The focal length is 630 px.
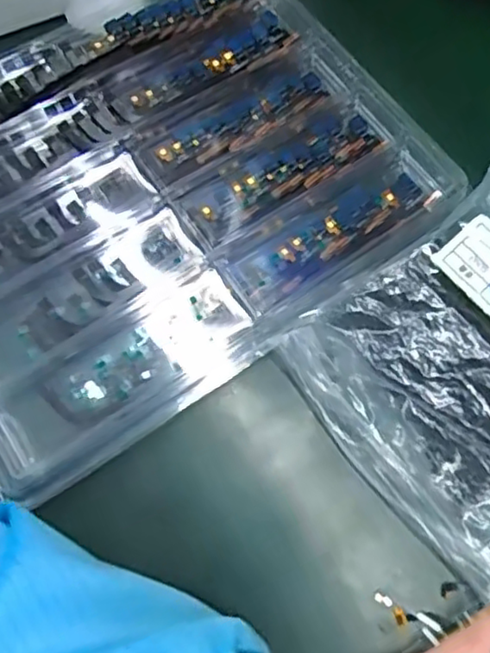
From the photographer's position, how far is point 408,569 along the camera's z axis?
0.283m

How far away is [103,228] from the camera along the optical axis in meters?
0.326

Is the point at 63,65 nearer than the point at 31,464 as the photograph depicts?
No

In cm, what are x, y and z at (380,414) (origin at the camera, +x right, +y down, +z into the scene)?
(6.4, 4.1, 29.8)

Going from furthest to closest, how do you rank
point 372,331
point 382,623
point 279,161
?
point 279,161 → point 372,331 → point 382,623

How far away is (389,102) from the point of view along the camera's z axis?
343 millimetres

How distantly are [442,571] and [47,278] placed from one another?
23.1 centimetres

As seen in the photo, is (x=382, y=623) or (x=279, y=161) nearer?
(x=382, y=623)

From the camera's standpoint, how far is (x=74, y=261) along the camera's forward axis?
0.322 meters

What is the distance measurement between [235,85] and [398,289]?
153 mm

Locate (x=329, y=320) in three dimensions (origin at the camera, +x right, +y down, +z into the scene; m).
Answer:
(0.042, -0.003, 0.312)

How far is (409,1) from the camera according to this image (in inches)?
17.02

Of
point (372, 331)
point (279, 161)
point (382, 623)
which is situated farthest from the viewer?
point (279, 161)

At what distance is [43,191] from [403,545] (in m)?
0.250

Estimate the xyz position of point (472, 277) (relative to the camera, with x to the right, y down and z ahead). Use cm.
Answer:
(11.1, -2.4, 30.1)

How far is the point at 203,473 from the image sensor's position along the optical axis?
30.3 centimetres

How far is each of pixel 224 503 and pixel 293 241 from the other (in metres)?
0.134

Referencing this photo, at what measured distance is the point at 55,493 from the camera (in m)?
0.295

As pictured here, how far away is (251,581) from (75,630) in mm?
87

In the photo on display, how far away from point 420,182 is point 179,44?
16.2 cm

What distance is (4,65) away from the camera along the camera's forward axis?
0.362m

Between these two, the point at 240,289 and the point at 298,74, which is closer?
the point at 240,289

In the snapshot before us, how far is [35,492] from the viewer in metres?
0.290
